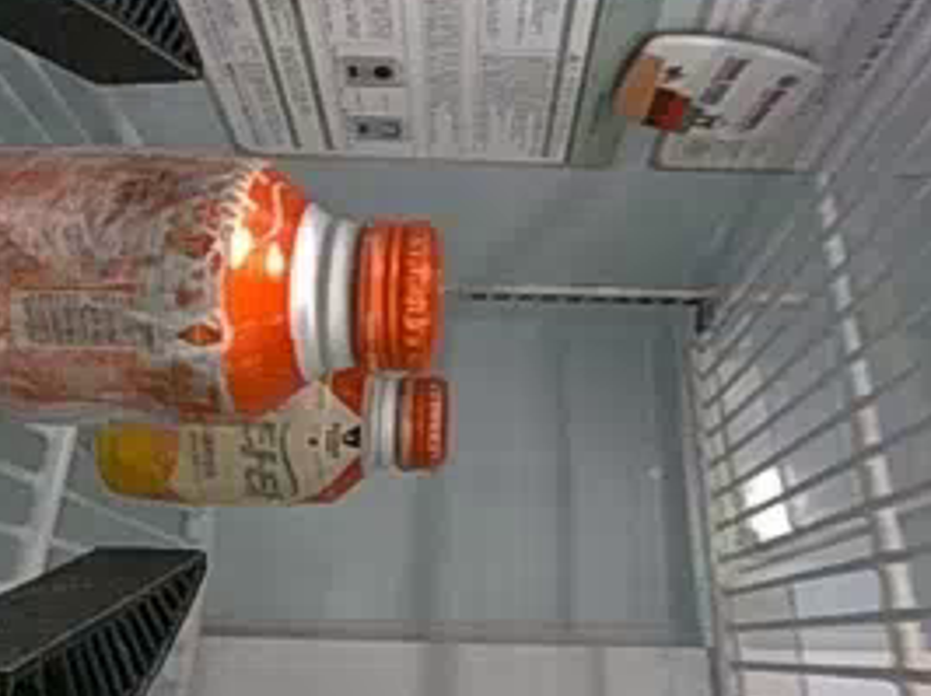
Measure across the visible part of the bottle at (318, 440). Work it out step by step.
True size ≈ 12.7 cm
Edges: (113, 489), (447, 410)
Size in the image = √((447 - 113)² + (489 - 410)²) = 343 px
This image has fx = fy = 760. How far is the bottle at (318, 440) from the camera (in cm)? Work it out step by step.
Distance from the camera = focal length × true size / size in the image = 760 × 12.7 / 343 = 28.1 cm
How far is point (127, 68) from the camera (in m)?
0.17
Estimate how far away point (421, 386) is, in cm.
29.0
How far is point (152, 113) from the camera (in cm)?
30.8
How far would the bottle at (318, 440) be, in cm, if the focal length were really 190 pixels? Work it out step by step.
Distance from the camera = focal length × true size / size in the image = 190 × 12.7 / 343 = 7.0 cm
